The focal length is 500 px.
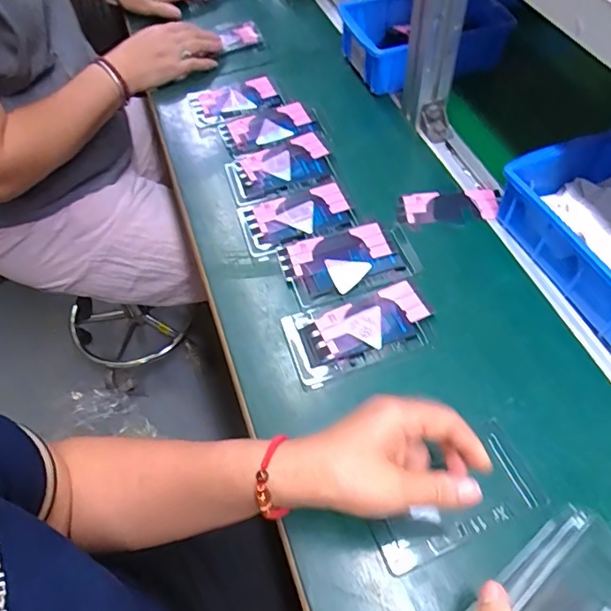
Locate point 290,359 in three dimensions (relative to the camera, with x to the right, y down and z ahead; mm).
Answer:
(-14, 49, 452)

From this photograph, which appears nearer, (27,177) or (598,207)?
(598,207)

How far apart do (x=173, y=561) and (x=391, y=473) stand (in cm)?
25.4

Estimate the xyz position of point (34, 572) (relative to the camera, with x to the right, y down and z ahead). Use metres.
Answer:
(-0.128, 0.126, 0.237)

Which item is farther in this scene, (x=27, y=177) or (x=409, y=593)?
(x=27, y=177)

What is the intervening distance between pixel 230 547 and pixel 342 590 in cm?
14.9

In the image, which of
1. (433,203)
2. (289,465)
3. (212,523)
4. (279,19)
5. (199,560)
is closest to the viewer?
(289,465)

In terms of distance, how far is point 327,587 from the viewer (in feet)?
1.161

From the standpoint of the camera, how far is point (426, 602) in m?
0.345

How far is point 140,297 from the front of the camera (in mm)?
843

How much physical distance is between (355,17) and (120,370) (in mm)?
905

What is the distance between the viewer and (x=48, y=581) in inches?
9.47

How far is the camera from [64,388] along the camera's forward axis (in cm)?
123.1

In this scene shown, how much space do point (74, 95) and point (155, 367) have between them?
0.699m

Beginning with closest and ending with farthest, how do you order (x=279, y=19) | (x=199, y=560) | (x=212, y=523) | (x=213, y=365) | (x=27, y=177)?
(x=212, y=523) < (x=199, y=560) < (x=27, y=177) < (x=279, y=19) < (x=213, y=365)

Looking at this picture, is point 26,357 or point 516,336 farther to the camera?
point 26,357

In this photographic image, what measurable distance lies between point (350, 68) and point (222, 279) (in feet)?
1.231

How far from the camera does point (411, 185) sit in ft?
1.848

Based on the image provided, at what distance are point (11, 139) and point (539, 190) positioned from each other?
2.012 ft

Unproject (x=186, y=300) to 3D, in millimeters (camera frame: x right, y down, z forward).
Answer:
(-208, -9, 879)

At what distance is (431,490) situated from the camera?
0.309 meters

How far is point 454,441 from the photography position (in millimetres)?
330

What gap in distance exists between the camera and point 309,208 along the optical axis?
0.546 m
